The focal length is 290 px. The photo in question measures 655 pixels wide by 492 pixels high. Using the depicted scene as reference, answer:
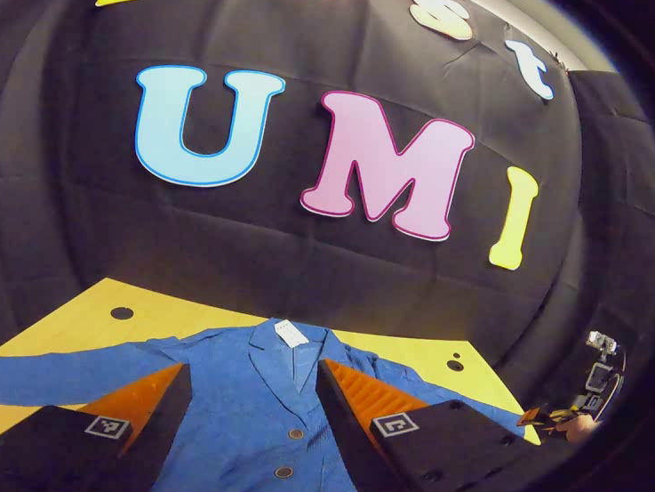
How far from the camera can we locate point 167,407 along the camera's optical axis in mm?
86

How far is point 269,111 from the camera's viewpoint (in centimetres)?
46.2

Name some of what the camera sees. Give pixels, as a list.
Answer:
- tabletop (121,312)
- yellow table (64,328)
- blue jacket (251,443)

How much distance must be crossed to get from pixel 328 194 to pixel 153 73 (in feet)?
1.46

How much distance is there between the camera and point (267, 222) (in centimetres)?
56.5

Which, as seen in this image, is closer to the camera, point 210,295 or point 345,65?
point 345,65

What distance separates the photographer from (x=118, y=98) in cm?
38.9

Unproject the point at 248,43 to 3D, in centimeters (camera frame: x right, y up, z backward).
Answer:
(-11.4, 44.8, -40.3)

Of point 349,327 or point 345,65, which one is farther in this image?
point 349,327

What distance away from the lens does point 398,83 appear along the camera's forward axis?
0.44m

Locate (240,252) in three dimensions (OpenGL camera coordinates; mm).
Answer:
(-184, -15, -583)

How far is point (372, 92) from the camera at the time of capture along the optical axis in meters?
0.45

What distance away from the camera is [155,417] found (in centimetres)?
7.2

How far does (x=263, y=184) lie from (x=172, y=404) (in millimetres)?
489

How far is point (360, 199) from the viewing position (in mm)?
522

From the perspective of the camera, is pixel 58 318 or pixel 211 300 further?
pixel 211 300

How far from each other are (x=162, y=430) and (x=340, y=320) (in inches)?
22.98

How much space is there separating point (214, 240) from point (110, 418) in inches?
21.31
